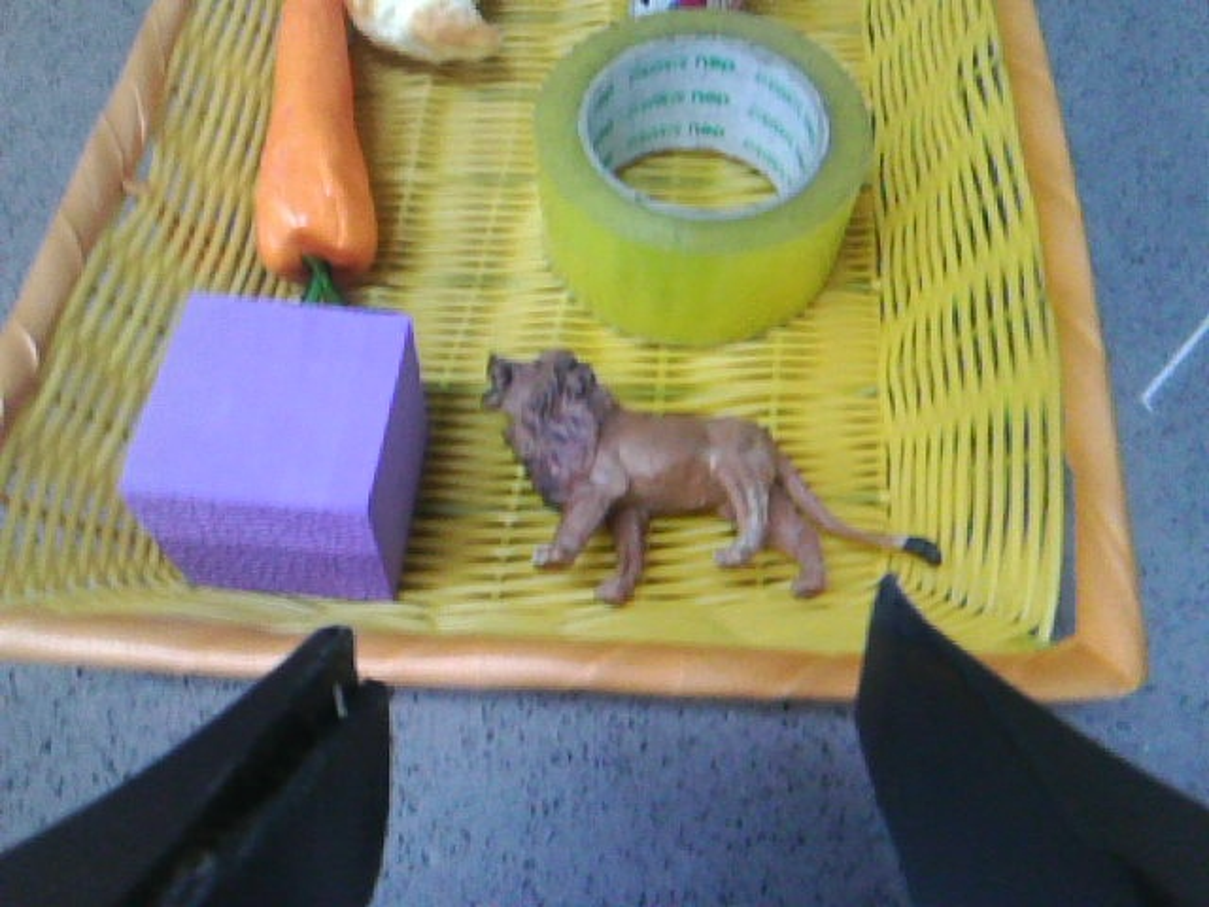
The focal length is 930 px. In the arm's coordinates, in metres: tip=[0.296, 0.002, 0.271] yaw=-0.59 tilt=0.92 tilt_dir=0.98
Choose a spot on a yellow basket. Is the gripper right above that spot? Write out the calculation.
Yellow basket: at (934, 392)
Going straight down, the gripper lands at: (630, 865)
Offset right in the image ≈ 0.099 m
Offset up in the image ≈ 0.129 m
Image right, in the arm's axes = (cos(yaw), sin(yaw)) = (cos(-0.59), sin(-0.59)) = (0.831, -0.556)
Image up, in the arm's axes = (-sin(yaw), cos(yaw)) = (0.556, 0.831)
Move = offset right × image right + offset up × image up = 0.099 × (0.831, -0.556) + 0.129 × (0.556, 0.831) = (0.154, 0.052) m
Target = tip + move = (0.296, 0.002) + (0.154, 0.052) = (0.450, 0.054) m
Length of the move = √(0.154² + 0.052²) = 0.163 m
Lined up (within 0.02 m)? 0.163 ≥ 0.02, so no
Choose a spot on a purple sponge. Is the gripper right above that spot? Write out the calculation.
Purple sponge: at (271, 477)
Going straight down, the gripper lands at: (630, 865)
Offset right in the image ≈ -0.084 m
Offset up in the image ≈ 0.077 m
Image right, in the arm's axes = (cos(yaw), sin(yaw)) = (cos(-0.59), sin(-0.59)) = (0.831, -0.556)
Image up, in the arm's axes = (-sin(yaw), cos(yaw)) = (0.556, 0.831)
Move = offset right × image right + offset up × image up = -0.084 × (0.831, -0.556) + 0.077 × (0.556, 0.831) = (-0.027, 0.111) m
Target = tip + move = (0.296, 0.002) + (-0.027, 0.111) = (0.269, 0.113) m
Length of the move = √((-0.027)² + 0.111²) = 0.114 m
Lined up (within 0.02 m)? 0.114 ≥ 0.02, so no
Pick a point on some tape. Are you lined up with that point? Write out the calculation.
Tape: at (694, 80)
Going straight down, the gripper lands at: (630, 865)
Offset right in the image ≈ 0.031 m
Offset up in the image ≈ 0.253 m
Image right, in the arm's axes = (cos(yaw), sin(yaw)) = (cos(-0.59), sin(-0.59)) = (0.831, -0.556)
Image up, in the arm's axes = (-sin(yaw), cos(yaw)) = (0.556, 0.831)
Move = offset right × image right + offset up × image up = 0.031 × (0.831, -0.556) + 0.253 × (0.556, 0.831) = (0.166, 0.193) m
Target = tip + move = (0.296, 0.002) + (0.166, 0.193) = (0.462, 0.195) m
Length of the move = √(0.166² + 0.193²) = 0.255 m
Lined up (within 0.02 m)? 0.255 ≥ 0.02, so no
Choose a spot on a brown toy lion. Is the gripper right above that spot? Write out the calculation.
Brown toy lion: at (601, 462)
Going straight down, the gripper lands at: (630, 865)
Offset right in the image ≈ -0.005 m
Offset up in the image ≈ 0.097 m
Image right, in the arm's axes = (cos(yaw), sin(yaw)) = (cos(-0.59), sin(-0.59)) = (0.831, -0.556)
Image up, in the arm's axes = (-sin(yaw), cos(yaw)) = (0.556, 0.831)
Move = offset right × image right + offset up × image up = -0.005 × (0.831, -0.556) + 0.097 × (0.556, 0.831) = (0.050, 0.083) m
Target = tip + move = (0.296, 0.002) + (0.050, 0.083) = (0.346, 0.085) m
Length of the move = √(0.050² + 0.083²) = 0.097 m
Lined up (within 0.02 m)? 0.097 ≥ 0.02, so no
